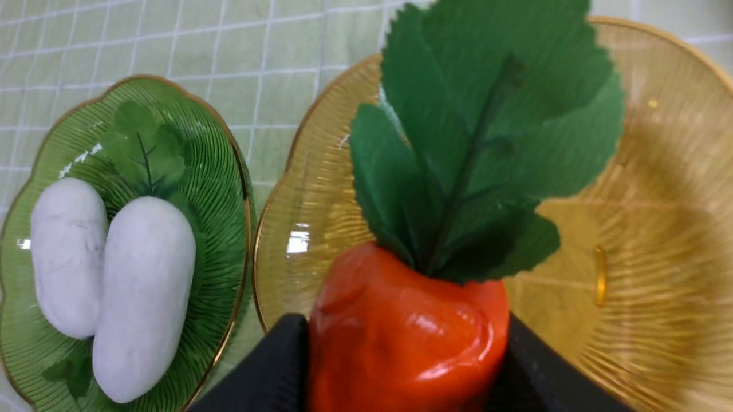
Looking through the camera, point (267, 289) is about 27.9 centimetres away.
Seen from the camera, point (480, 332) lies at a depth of 8.8 centimetres.
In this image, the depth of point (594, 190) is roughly 24.6 centimetres.
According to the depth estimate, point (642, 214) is 23.4 centimetres from the camera.
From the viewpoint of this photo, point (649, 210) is 23.3 centimetres away.
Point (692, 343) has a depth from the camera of 21.0 centimetres.
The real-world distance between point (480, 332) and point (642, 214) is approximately 17.9 centimetres.
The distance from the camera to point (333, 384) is 8.9 centimetres.
